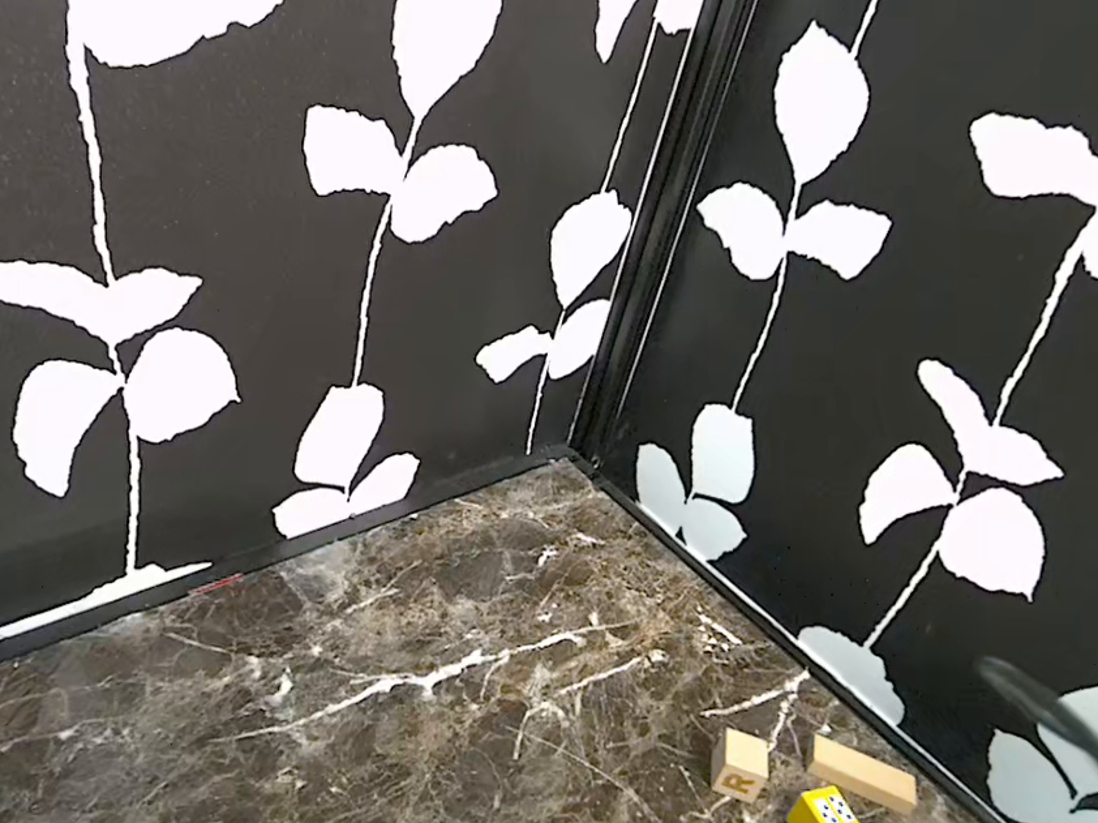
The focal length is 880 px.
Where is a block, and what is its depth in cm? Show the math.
Pixel: (849, 767)
Endpoints: (811, 755), (917, 796)
Size in the image = sqrt((917 - 811)**2 + (796 - 755)**2) = 114 px
Actual size ~ 7.8 cm
Depth = focal length * actual size / size in the image = 880 * 7.8 / 114 = 60.2 cm
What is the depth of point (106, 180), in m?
0.48
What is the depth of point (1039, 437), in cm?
62.9
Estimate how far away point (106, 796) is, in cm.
50.5
